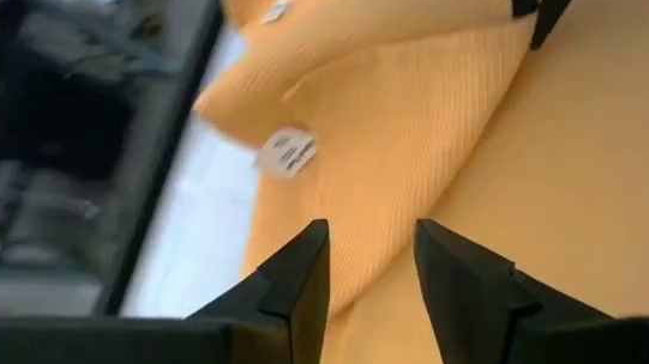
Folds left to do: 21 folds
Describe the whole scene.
A ribbed orange-tan cloth with white tags is bunched up over a similarly coloured surface. Black gripper fingers are in the foreground, and another black tip touches the cloth near the top right. On the left, past a bright white area and a dark edge, the background is dark and blurry.
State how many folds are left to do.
21 folds
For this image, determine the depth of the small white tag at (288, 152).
about 26.1 cm
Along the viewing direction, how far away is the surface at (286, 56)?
about 21.6 cm
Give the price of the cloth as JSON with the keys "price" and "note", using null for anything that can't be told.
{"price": null, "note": "The price of the cloth can't be told from the photo."}
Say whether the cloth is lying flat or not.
Not flat; folded and rumpled
